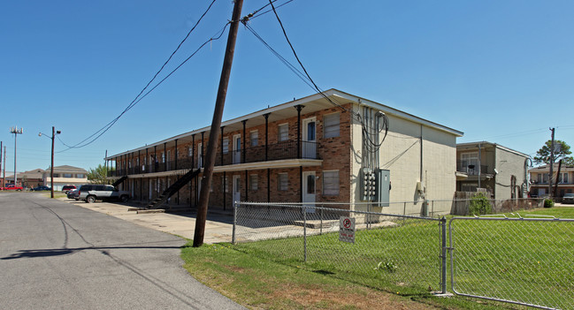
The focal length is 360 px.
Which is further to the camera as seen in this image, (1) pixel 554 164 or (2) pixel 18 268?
(1) pixel 554 164

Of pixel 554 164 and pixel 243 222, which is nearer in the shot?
pixel 243 222

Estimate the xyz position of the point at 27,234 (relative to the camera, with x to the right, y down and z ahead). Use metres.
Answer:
(-8.26, 2.54, 11.41)

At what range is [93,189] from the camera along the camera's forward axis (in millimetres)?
32438

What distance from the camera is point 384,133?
18000 mm

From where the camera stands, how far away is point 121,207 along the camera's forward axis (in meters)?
26.6

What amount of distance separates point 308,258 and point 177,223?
9.81m

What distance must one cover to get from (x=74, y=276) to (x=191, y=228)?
7.85 metres

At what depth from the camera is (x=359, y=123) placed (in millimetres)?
16703

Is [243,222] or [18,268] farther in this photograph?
[243,222]

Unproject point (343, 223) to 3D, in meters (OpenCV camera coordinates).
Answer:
(1.11, 1.33, 6.99)

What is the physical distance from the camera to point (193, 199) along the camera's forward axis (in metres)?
28.6

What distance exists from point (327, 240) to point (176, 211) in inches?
600

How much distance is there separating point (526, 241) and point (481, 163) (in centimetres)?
2115

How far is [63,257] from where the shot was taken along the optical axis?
26.1 feet

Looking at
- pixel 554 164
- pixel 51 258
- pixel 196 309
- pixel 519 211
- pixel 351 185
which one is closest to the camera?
pixel 196 309

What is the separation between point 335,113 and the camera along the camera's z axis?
1698 centimetres

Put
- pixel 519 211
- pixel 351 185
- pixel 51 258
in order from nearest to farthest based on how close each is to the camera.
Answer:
pixel 51 258 → pixel 351 185 → pixel 519 211

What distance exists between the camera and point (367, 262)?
7.60 metres

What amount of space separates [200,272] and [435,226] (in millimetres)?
9867

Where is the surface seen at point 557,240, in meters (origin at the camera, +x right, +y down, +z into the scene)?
(7.54, 2.39, 9.96)

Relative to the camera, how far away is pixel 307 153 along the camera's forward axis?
706 inches

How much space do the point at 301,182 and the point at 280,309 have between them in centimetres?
1250
